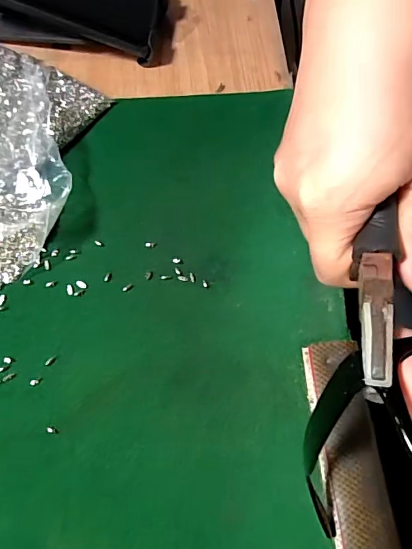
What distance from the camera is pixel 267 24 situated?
0.364m

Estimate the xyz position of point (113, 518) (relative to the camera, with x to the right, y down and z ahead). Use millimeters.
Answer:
(-50, 131, 244)

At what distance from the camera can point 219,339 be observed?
273 millimetres

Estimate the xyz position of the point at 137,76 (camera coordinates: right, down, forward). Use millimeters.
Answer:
(-55, -160, 347)

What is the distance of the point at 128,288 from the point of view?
0.929 ft

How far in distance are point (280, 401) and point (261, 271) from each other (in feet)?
0.268

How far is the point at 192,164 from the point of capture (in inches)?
12.67

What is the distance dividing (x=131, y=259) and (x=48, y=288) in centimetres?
5.6

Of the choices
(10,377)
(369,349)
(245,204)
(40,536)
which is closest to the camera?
(369,349)

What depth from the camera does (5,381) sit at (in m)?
0.263

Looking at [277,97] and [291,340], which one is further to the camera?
[277,97]

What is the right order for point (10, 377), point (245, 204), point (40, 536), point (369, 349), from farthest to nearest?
point (245, 204) → point (10, 377) → point (40, 536) → point (369, 349)

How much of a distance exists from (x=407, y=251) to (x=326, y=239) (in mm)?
28

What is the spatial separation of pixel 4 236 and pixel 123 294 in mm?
88

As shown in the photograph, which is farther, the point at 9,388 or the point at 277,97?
the point at 277,97

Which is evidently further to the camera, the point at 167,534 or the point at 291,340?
the point at 291,340

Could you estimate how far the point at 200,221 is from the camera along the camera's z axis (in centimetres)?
30.3

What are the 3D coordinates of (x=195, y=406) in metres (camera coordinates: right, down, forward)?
(-0.006, 0.077, 0.262)

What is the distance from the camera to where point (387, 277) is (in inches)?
5.67

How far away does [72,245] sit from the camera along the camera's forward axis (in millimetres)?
292

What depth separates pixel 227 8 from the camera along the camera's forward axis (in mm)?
374

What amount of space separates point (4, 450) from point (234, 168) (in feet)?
0.761

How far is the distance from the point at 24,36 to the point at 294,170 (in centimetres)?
30.3
